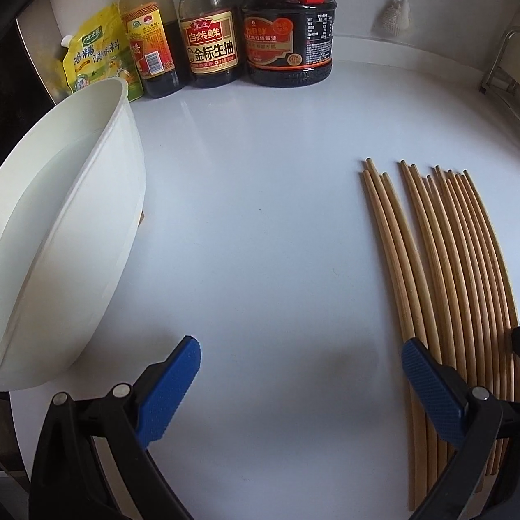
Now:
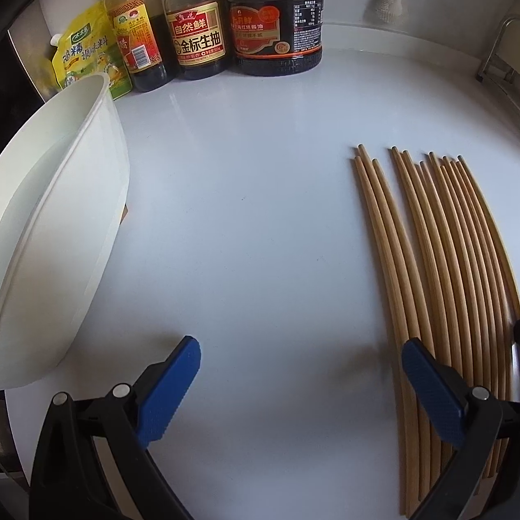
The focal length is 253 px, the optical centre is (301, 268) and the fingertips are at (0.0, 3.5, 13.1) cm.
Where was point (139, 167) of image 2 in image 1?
[154, 174]
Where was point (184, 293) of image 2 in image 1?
[200, 299]
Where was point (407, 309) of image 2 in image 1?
[414, 313]
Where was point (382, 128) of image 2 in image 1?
[388, 141]
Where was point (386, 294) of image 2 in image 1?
[393, 300]
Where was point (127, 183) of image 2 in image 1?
[144, 190]
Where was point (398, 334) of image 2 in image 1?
[405, 337]
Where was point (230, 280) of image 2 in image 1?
[243, 287]
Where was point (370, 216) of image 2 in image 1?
[379, 227]
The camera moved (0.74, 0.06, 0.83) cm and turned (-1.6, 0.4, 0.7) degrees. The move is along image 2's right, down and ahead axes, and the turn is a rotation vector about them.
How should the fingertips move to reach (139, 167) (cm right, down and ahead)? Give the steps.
In image 1: (154, 174)
Lens distortion: too large to triangulate
Estimated depth ~ 16.5 cm
Right of the camera ~ -13.4 cm
Down from the camera ~ -8.3 cm
Offset = (right, down, depth) - fingertips = (-13.4, -8.3, 16.5) - (0.0, 3.5, 13.1) = (-13.4, -11.8, 3.4) cm
Between the fingers? no
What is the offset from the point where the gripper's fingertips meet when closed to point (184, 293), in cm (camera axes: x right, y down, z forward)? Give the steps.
In image 1: (200, 299)
Lens distortion: too large to triangulate
Estimated depth ~ 13.0 cm
Right of the camera ~ -6.6 cm
Down from the camera ~ 1.4 cm
Offset = (right, down, depth) - fingertips = (-6.6, 1.4, 13.0) - (0.0, 3.5, 13.1) = (-6.6, -2.1, -0.1) cm
Between the fingers? no
